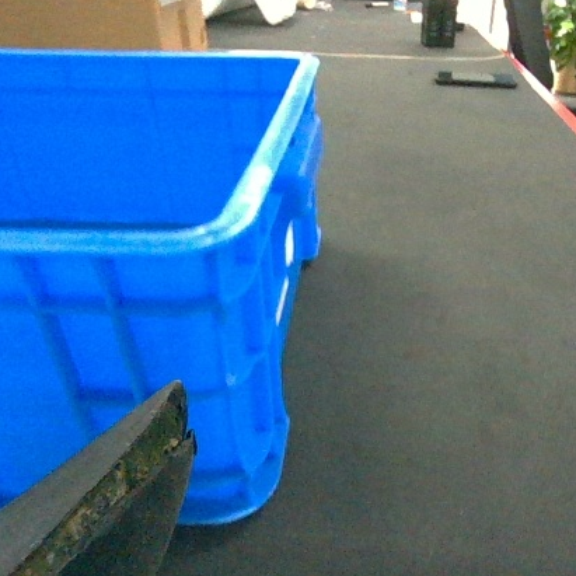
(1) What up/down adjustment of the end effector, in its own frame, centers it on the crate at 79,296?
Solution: It's 4.5 cm down.
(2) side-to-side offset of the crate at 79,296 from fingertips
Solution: It comes to 12.1 cm left.
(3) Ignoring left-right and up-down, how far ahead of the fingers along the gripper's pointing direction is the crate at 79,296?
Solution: 10.3 cm ahead.
